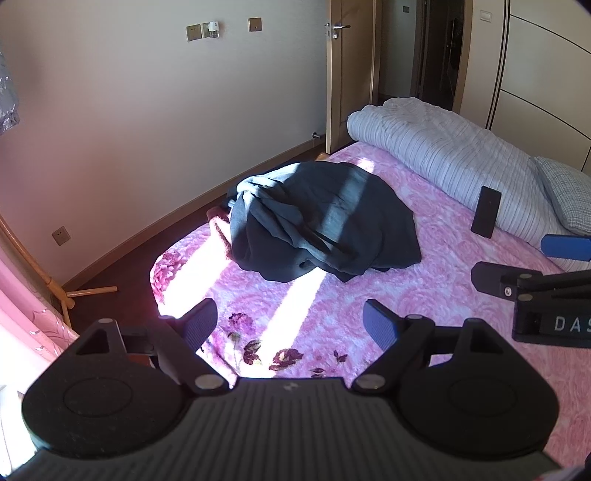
Where in the image can you see the crumpled dark blue garment? -> (321, 218)
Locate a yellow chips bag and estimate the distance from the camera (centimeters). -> I can't answer that: there isn't a yellow chips bag in the photo.
Point to a rolled striped duvet. -> (443, 155)
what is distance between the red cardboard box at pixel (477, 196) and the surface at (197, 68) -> I can't find the red cardboard box in this picture.
